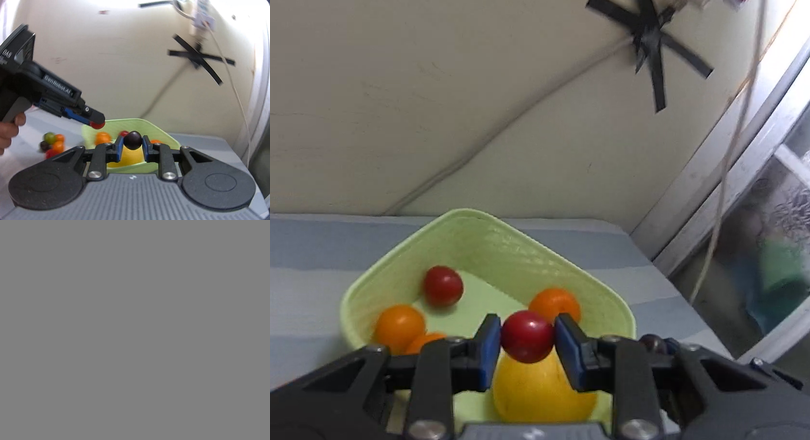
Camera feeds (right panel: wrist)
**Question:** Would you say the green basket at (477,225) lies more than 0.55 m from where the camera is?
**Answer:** nope

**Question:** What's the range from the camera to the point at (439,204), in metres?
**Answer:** about 0.340 m

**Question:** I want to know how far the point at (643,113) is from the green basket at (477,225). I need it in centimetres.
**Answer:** about 24.4 cm

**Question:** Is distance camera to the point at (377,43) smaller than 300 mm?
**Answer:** yep

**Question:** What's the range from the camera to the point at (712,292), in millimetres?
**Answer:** about 549 mm

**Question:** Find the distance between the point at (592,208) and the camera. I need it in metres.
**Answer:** about 0.488 m

